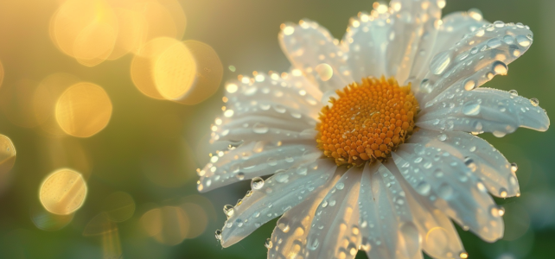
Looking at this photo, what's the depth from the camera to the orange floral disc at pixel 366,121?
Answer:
I'd estimate 0.081 metres.
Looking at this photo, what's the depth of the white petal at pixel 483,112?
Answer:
I'd estimate 0.066 metres.
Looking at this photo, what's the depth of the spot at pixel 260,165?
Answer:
I'd estimate 0.082 metres.
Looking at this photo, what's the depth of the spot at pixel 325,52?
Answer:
I'd estimate 0.095 metres.
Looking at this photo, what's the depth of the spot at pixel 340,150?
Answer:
I'd estimate 0.081 metres.
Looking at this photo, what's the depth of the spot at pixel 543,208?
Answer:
I'd estimate 0.096 metres.
